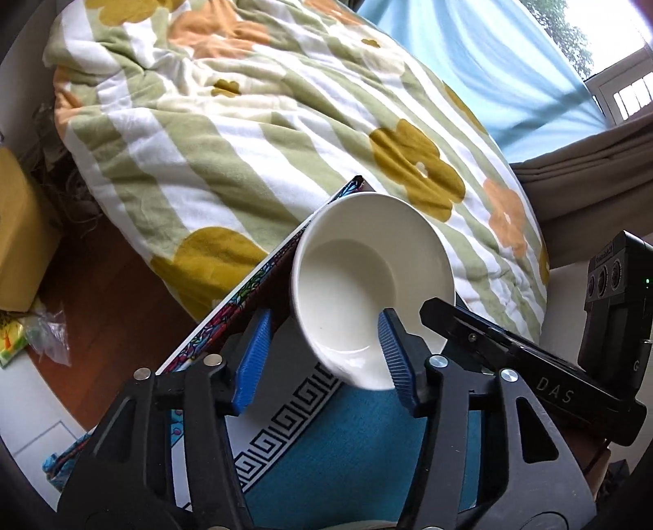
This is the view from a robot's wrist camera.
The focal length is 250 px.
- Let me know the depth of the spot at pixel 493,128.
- 88.2 centimetres from the camera.
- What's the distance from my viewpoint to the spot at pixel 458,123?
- The depth is 67.5 centimetres.
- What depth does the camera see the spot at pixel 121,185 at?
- I'd say 29.6 centimetres.
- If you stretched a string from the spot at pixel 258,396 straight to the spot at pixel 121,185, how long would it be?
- About 38.7 centimetres apart.
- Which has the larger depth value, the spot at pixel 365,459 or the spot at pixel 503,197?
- Farther: the spot at pixel 503,197
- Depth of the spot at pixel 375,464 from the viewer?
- Close to 15.5 centimetres.
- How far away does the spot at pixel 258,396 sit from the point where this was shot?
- 13.7 centimetres, roughly.
